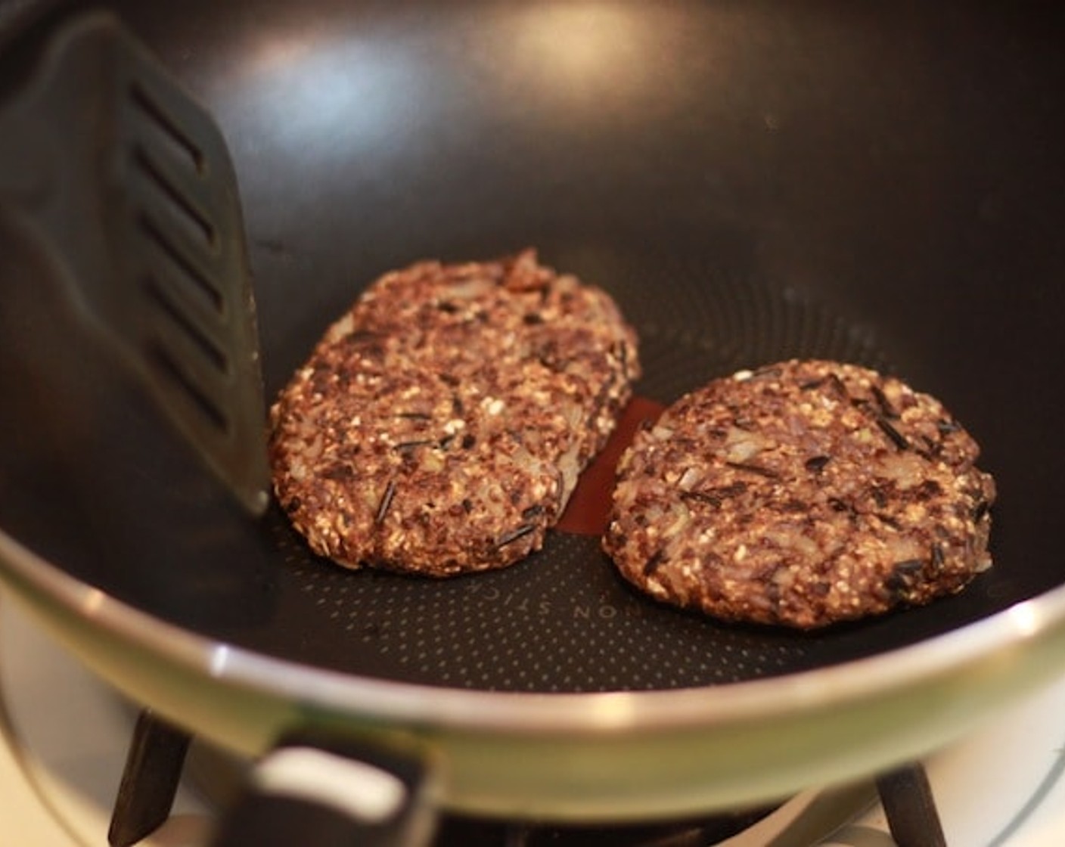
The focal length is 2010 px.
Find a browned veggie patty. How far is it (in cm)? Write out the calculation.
Position in the image: (802, 499)
Endpoints: (613, 505), (994, 489)
Apparent size = √((994 - 613)² + (505 - 489)²) = 381 px
Real size ≈ 9.2 cm
Depth = focal length · real size / apparent size = 2010 · 9.2 / 381 = 48.5 cm
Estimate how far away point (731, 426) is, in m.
0.503
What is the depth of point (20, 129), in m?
0.503
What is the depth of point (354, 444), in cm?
50.2
